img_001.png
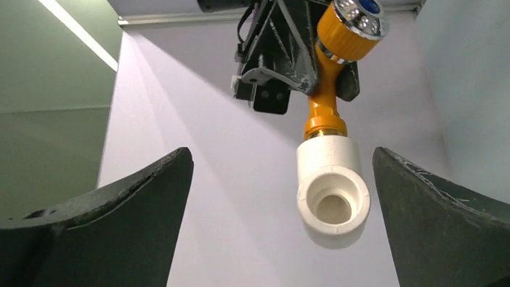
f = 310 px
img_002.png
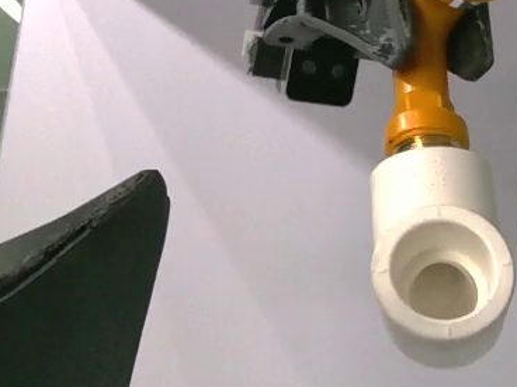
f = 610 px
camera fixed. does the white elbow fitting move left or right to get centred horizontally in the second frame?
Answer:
Left
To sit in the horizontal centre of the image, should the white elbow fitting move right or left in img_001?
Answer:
Left
